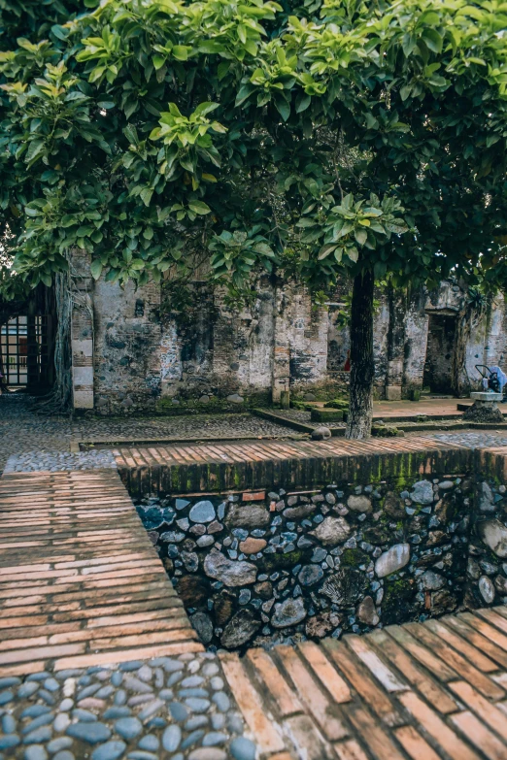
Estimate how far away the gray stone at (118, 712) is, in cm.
160.7
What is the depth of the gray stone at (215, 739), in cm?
153.8
